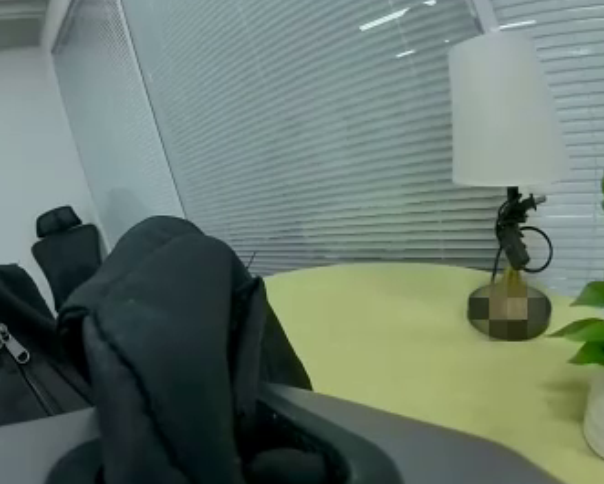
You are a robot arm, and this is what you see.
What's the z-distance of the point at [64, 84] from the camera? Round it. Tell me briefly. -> I'd say 1.30 metres.
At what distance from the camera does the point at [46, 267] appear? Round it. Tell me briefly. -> I'd say 1.40 metres.
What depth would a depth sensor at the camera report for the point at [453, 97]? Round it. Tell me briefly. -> 0.35 metres from the camera.
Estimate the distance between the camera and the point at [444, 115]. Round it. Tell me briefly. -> Roughly 0.54 metres.
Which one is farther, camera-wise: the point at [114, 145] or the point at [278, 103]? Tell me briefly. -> The point at [114, 145].
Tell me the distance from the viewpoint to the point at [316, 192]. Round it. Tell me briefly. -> It's roughly 0.76 metres from the lens.
